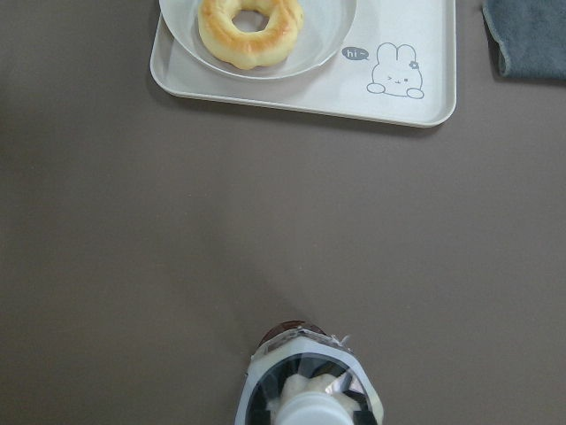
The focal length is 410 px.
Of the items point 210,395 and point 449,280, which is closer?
point 210,395

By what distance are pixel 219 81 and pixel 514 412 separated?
1.327 ft

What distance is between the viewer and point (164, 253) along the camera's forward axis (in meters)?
0.37

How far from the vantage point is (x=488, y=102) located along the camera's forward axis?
0.43m

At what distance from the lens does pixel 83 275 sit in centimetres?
35.7

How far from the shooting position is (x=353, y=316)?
1.195 feet

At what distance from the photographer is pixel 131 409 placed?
1.094 ft

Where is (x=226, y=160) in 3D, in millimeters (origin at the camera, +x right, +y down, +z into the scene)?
(-54, -52, 393)

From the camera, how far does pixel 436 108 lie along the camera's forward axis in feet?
1.38

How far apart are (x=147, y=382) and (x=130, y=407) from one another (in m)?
0.02

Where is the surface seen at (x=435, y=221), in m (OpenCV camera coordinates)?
(0.145, 0.007, 0.392)

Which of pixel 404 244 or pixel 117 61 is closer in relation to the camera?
pixel 404 244

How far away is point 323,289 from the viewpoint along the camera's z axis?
36.9cm

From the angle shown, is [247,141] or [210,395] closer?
[210,395]

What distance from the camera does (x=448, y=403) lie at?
1.154 feet

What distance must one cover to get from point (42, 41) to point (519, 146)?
49.4 cm

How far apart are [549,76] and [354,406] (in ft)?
1.40

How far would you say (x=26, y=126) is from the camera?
15.27 inches

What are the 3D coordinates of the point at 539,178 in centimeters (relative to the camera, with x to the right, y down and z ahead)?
(25.6, -3.7, 41.1)

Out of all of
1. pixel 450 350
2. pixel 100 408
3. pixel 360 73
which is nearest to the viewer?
pixel 100 408

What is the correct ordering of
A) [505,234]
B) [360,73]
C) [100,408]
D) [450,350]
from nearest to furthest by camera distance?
[100,408], [450,350], [505,234], [360,73]

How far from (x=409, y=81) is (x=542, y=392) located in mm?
318

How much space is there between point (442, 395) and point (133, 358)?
26.5 cm
